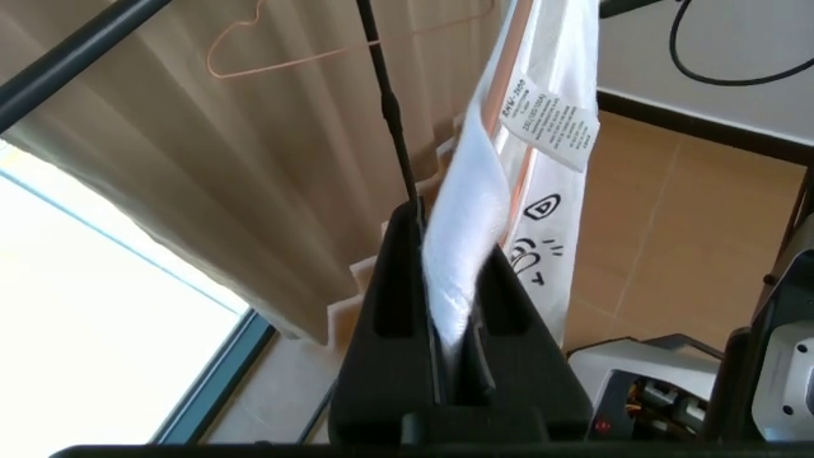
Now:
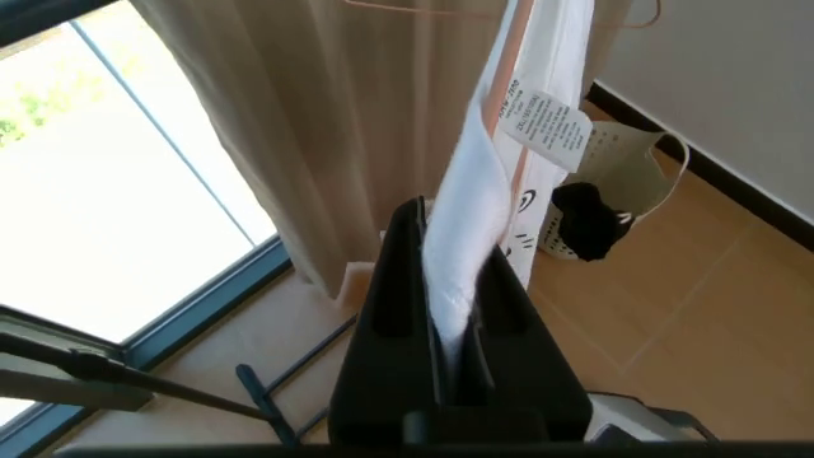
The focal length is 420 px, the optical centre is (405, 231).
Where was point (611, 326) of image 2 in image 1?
[589, 278]
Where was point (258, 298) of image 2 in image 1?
[254, 370]
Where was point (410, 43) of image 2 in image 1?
[300, 90]
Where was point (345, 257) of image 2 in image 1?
[323, 303]
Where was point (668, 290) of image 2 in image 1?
[629, 227]
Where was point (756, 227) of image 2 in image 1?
[685, 142]
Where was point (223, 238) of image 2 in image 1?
[200, 325]
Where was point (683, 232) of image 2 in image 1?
[624, 169]
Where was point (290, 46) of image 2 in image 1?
[184, 131]
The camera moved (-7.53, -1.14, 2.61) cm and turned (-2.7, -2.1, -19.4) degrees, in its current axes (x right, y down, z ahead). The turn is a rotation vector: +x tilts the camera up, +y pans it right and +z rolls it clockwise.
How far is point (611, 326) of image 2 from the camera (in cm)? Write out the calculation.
In image 1: (589, 278)
Lens distortion: small
Without the rotation = (589, 278) rotated by (2.7, 2.1, 19.4) degrees = (583, 320)
Disparity in x = 583 − 611 = -28 px
Pixels from centre = 583 − 405 = 178 px
Depth = (focal length × move right − pixels from centre × move ahead) / disparity = (420 × (-7.53) − 178 × 2.61) / (-28) = (-3162.6 − 464.58) / (-28) = -3627.18 / (-28) = 129.5 cm
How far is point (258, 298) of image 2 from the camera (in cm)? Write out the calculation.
In image 1: (254, 370)
Lens distortion: small
Without the rotation = (254, 370) rotated by (2.7, 2.1, 19.4) degrees = (239, 293)
Disparity in x = 239 − 258 = -19 px
Pixels from centre = 239 − 405 = -166 px
Depth = (focal length × move right − pixels from centre × move ahead) / disparity = (420 × (-7.53) − (-166) × 2.61) / (-19) = (-3162.6 − (-433.26)) / (-19) = -2729.34 / (-19) = 143.6 cm
